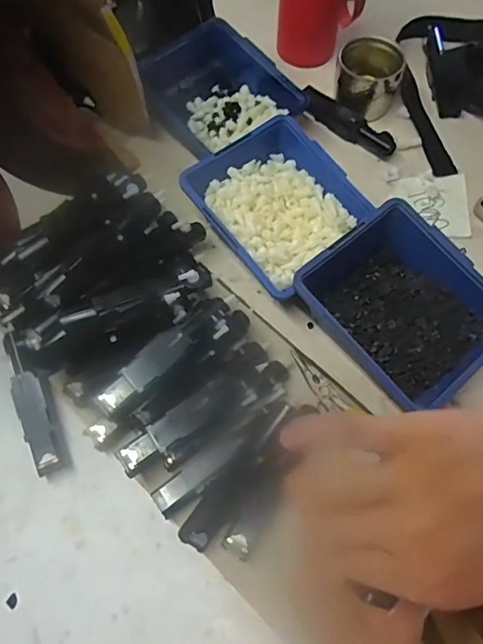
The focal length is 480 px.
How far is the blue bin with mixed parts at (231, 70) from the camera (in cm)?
48.8
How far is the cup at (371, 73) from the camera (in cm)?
50.9
